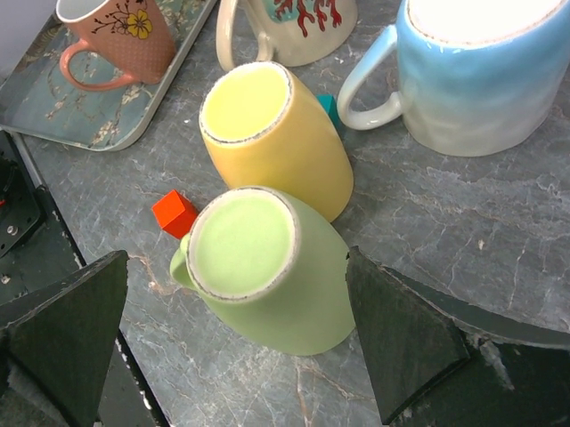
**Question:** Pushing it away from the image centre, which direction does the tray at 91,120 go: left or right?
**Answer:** Left.

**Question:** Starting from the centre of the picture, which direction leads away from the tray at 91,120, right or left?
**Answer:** Right.

